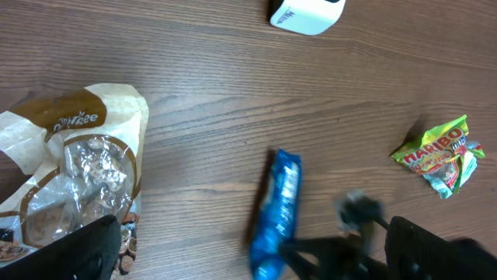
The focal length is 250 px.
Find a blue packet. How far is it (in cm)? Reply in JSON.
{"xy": [276, 222], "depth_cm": 33.2}
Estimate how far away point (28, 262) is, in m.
0.062
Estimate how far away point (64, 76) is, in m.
0.274
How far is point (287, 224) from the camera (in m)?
0.335
